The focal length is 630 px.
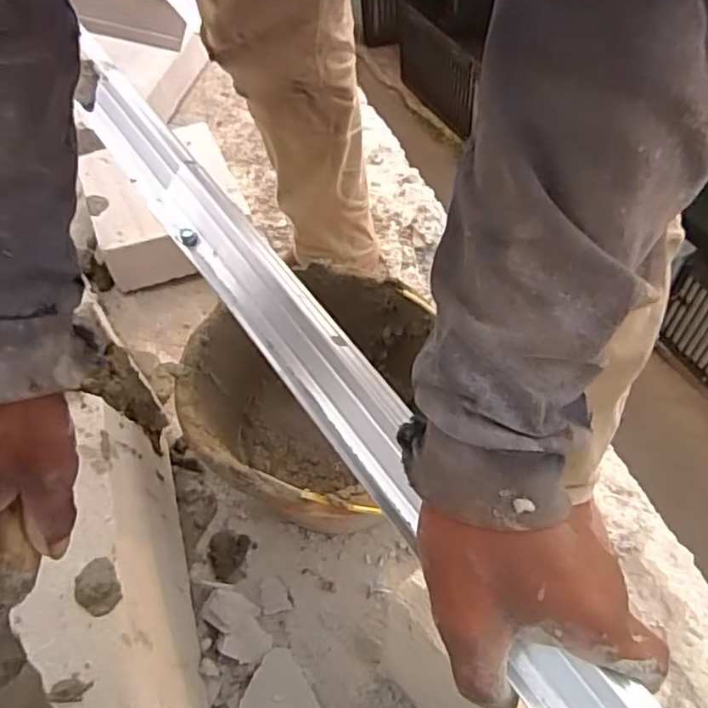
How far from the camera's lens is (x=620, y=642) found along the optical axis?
0.221m

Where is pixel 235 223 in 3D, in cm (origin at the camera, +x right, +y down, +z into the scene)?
(-6.9, -7.5, 39.4)

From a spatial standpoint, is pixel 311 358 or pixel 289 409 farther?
pixel 289 409

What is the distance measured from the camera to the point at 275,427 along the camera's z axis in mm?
696

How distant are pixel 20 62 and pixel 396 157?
812 mm

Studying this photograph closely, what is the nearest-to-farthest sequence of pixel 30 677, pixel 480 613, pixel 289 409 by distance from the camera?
pixel 480 613 < pixel 30 677 < pixel 289 409

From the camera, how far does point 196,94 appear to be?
1259mm

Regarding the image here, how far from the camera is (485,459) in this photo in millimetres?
228

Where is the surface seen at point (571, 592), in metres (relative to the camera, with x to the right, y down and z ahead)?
(0.082, 0.089, 0.220)

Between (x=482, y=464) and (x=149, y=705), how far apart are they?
0.333m

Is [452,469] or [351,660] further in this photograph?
[351,660]

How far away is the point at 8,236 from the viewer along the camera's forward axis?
28.0 cm

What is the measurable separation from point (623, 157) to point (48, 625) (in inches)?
17.55

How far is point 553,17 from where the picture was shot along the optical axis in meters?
0.187

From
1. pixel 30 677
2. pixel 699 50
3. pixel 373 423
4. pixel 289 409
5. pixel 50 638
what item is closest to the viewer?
pixel 699 50

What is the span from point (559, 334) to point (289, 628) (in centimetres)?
53.2

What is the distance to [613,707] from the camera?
0.224m

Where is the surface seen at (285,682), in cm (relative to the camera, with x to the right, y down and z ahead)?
(-6.3, 30.5, 55.1)

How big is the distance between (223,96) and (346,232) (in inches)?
23.00

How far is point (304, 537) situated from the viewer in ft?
2.252

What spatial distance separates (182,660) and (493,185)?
1.603 ft

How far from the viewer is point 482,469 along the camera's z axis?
8.96 inches

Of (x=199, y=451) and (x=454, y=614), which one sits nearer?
(x=454, y=614)
